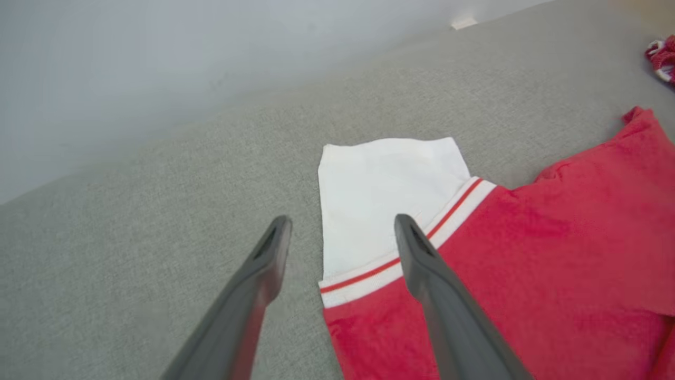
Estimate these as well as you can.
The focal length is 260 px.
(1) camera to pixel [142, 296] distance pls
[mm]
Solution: 183 mm or so.
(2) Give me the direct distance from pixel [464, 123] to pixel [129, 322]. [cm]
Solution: approx 33.3 cm
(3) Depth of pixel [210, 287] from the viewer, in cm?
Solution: It's 18.6 cm away.
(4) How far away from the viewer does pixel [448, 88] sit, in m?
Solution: I'd estimate 0.286 m.
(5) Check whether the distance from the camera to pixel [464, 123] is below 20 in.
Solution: yes
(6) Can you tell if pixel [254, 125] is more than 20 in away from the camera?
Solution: no
